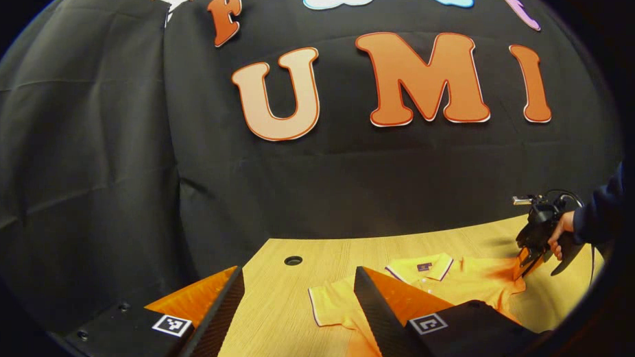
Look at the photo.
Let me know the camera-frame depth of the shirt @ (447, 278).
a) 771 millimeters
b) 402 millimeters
b
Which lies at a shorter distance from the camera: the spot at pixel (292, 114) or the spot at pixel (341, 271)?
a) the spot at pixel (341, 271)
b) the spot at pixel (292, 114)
a
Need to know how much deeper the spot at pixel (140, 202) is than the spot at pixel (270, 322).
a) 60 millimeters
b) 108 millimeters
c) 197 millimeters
c
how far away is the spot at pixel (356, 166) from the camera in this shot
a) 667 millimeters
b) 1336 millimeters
a
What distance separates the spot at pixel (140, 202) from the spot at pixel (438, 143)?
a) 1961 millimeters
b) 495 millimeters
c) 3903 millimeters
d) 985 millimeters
d
